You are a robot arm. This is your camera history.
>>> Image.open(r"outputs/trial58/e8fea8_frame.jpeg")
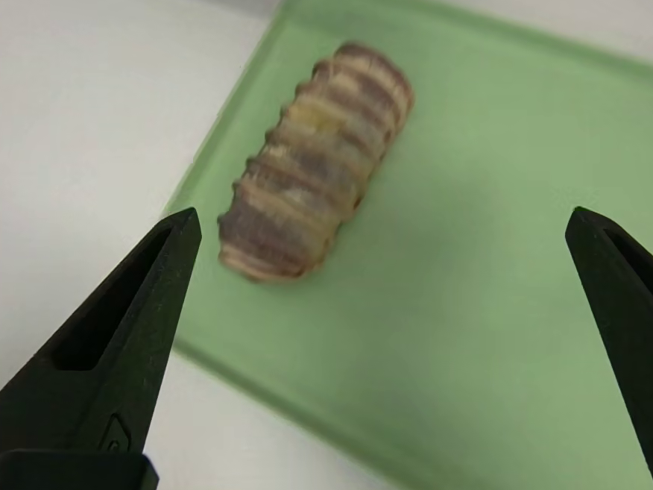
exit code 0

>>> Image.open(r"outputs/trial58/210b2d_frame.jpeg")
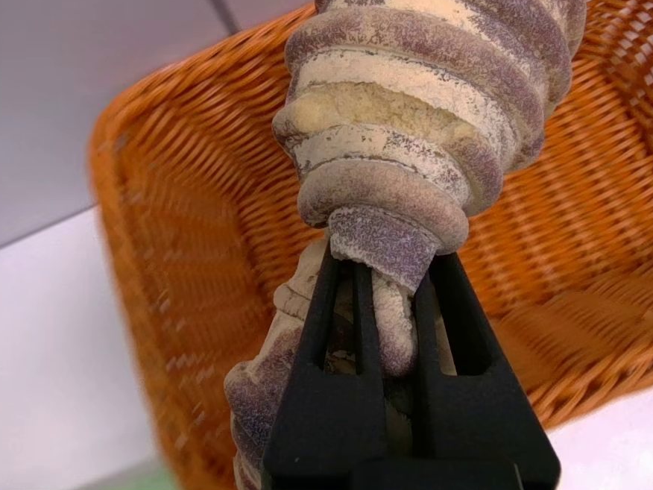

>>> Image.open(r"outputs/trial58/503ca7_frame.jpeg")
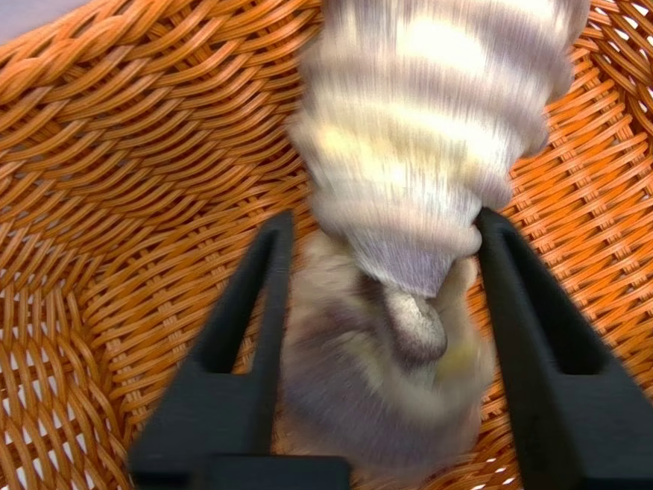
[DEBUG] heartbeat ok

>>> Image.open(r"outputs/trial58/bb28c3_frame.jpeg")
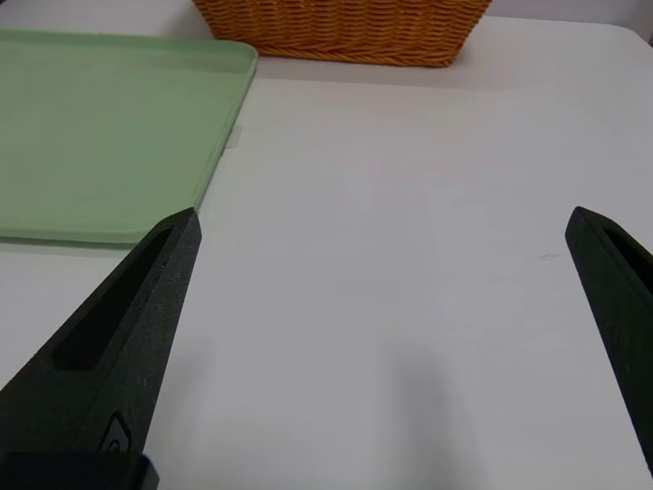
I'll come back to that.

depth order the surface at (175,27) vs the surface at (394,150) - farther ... The surface at (175,27)
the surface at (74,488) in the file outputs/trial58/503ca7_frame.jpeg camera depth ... 0.163 meters
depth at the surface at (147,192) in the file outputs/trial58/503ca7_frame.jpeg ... 0.179 meters
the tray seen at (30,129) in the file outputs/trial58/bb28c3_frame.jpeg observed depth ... 0.348 meters
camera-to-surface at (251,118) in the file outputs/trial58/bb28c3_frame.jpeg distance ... 0.373 meters
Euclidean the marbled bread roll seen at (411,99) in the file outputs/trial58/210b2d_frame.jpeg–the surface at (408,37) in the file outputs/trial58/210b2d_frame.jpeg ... 0.012 meters
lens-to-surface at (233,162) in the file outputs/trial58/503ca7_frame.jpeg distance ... 0.185 meters
